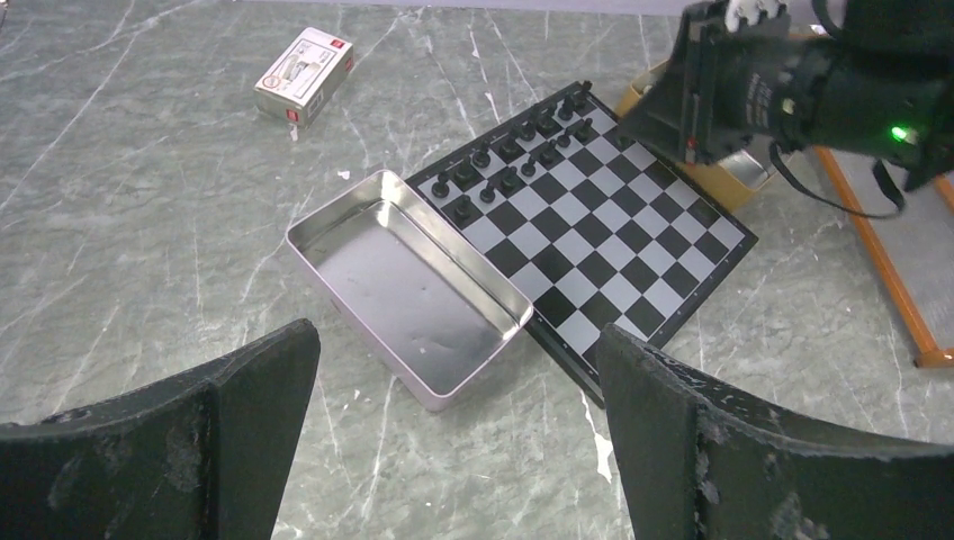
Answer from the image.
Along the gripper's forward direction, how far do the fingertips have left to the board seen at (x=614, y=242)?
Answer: 10.1 inches
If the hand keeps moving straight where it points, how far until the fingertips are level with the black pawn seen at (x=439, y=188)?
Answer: 11.3 inches
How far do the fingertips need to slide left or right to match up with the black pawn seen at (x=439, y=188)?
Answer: Left 1.3 inches
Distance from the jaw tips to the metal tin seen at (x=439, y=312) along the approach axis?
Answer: 6.6 inches
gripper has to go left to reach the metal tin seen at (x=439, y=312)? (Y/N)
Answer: Y
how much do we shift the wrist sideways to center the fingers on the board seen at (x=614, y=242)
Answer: Right 5.7 inches
